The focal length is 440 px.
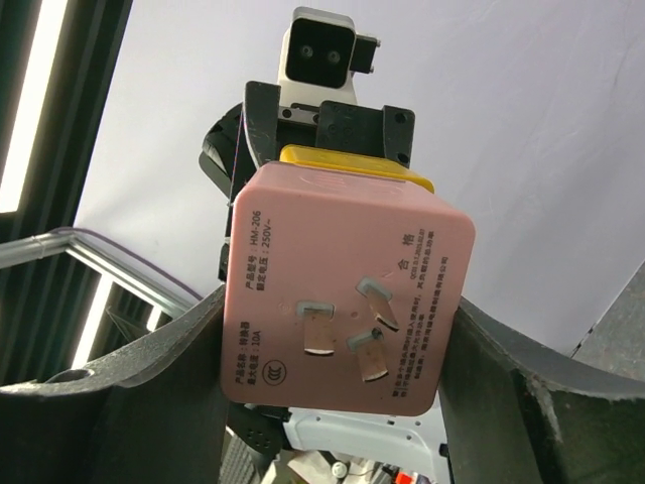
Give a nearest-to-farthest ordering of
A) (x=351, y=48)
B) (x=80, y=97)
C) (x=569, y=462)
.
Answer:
1. (x=569, y=462)
2. (x=351, y=48)
3. (x=80, y=97)

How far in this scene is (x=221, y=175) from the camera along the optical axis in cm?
36.5

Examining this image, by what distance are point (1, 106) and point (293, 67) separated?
204.2 cm

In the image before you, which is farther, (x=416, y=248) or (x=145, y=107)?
(x=145, y=107)

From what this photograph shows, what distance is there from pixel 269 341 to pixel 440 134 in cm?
63.8

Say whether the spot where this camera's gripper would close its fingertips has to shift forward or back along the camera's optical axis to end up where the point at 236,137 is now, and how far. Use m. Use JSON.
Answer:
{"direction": "forward", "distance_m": 0.196}

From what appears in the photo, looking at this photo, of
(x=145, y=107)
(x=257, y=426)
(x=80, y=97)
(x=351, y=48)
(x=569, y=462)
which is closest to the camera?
(x=569, y=462)

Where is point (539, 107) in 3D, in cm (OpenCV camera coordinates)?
(32.5, -20.1, 63.4)

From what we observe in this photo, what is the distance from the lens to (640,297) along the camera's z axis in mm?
530

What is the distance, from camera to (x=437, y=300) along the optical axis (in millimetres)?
109

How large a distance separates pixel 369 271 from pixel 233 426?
0.488 metres

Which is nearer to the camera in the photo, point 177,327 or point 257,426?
point 177,327

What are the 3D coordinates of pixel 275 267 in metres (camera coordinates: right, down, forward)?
(-0.011, 0.006, 0.105)

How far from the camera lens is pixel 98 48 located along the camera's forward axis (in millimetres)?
2055

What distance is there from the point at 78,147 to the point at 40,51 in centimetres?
49.9

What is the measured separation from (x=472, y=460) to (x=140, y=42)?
86.1 cm

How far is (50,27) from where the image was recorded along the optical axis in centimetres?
182.4

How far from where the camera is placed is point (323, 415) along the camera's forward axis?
500 mm

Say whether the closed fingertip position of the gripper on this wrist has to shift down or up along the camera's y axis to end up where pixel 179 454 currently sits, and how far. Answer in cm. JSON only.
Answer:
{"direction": "down", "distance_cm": 2.6}

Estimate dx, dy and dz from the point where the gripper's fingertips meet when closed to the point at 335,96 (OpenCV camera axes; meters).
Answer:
(0.004, -0.117, 0.150)

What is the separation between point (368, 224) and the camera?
10.3cm

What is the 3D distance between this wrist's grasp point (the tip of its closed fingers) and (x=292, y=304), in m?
0.044

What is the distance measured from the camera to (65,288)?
8.995 ft

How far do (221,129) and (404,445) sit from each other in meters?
0.356

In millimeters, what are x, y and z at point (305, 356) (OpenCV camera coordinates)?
(-4, 29, 111)

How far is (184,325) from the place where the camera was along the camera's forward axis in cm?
10.6

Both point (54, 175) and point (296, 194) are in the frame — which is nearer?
point (296, 194)
